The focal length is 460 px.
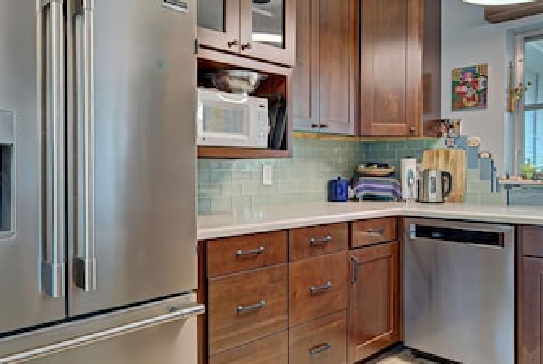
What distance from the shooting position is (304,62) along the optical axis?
2.64 meters

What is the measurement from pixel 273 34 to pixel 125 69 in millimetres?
1127

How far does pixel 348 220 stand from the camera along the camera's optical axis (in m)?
2.40

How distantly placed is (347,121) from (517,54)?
1194mm

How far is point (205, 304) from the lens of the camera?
176 centimetres

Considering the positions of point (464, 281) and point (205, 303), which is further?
point (464, 281)

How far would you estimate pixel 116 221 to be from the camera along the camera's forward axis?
135 centimetres

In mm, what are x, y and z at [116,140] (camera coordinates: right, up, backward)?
(-460, 124, -1338)

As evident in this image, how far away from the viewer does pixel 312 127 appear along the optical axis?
271 centimetres

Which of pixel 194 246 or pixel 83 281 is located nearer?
pixel 83 281

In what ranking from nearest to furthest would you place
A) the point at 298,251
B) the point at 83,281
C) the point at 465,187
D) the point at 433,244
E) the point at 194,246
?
the point at 83,281, the point at 194,246, the point at 298,251, the point at 433,244, the point at 465,187

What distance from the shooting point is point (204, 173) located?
8.12 feet

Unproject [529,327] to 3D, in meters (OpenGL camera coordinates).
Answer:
(1.25, -0.71, -2.32)

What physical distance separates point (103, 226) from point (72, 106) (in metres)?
0.35

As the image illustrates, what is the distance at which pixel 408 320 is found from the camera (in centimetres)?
275

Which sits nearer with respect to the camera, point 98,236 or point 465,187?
point 98,236

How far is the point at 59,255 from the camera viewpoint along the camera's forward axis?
1.21 meters

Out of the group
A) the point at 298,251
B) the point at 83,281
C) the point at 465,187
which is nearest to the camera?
the point at 83,281

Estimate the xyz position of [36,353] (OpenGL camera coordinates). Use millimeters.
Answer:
(-615, -446, -1193)

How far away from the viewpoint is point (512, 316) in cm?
236

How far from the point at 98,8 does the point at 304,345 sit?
169 cm

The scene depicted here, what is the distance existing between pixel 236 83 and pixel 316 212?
788 millimetres

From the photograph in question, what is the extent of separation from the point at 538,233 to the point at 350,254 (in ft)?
2.96
